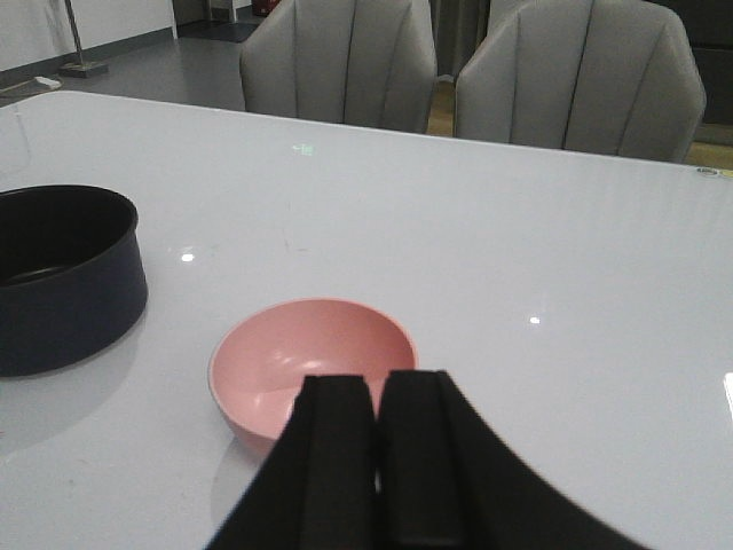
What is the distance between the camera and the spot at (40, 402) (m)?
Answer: approx. 0.404 metres
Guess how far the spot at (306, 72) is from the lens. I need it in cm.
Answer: approx. 131.8 centimetres
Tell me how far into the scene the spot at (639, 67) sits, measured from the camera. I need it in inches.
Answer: approx. 42.1 inches
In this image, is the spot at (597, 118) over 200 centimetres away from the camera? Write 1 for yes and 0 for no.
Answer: 0
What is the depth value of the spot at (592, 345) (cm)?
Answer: approx. 46.7 centimetres
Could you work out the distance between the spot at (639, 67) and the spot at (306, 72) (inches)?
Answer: approx. 27.6 inches
